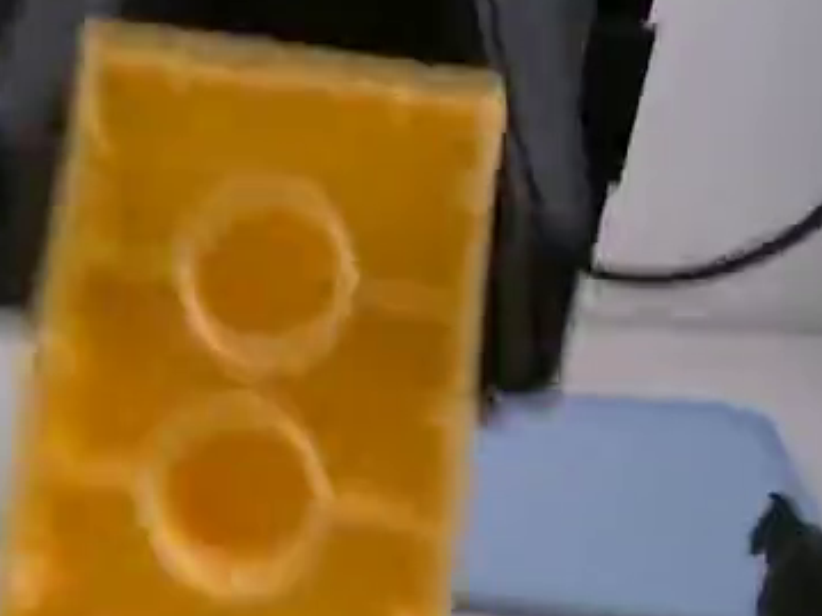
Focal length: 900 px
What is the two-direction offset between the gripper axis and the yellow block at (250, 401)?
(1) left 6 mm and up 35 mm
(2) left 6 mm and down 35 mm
1
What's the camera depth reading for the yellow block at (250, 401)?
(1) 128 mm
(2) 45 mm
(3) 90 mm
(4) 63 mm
4
